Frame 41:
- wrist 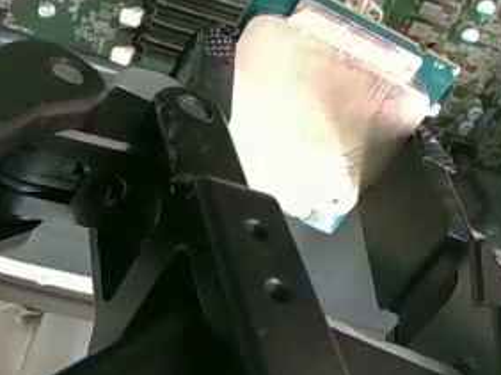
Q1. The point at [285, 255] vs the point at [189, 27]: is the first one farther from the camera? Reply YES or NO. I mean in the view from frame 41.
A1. NO

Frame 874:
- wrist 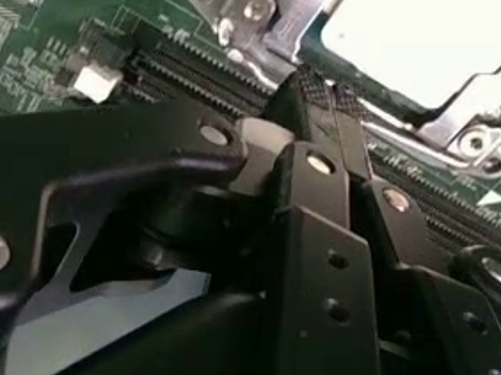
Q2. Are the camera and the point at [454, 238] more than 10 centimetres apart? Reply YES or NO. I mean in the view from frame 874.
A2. YES

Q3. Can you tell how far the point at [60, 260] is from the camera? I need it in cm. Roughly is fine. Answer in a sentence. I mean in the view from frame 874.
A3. The estimated depth of the point at [60, 260] from the camera is 9 centimetres.

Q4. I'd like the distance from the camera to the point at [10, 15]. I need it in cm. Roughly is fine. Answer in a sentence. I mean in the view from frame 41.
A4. From where the picture was taken, the point at [10, 15] is about 33 centimetres away.

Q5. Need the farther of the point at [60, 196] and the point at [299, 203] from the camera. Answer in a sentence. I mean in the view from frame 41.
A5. Of the point at [60, 196] and the point at [299, 203], the more remote from the camera is the point at [299, 203].

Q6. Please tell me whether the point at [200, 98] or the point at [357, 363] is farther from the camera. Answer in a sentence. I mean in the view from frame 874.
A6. Comparing the point at [200, 98] with the point at [357, 363], the object at greater depth is the point at [200, 98].

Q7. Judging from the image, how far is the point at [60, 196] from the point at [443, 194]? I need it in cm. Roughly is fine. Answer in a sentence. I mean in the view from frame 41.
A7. The real-world distance between the point at [60, 196] and the point at [443, 194] is approximately 7 centimetres.

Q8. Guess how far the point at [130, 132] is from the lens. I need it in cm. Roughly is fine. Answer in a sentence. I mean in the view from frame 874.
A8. Looking through the camera, the point at [130, 132] is about 10 centimetres away.

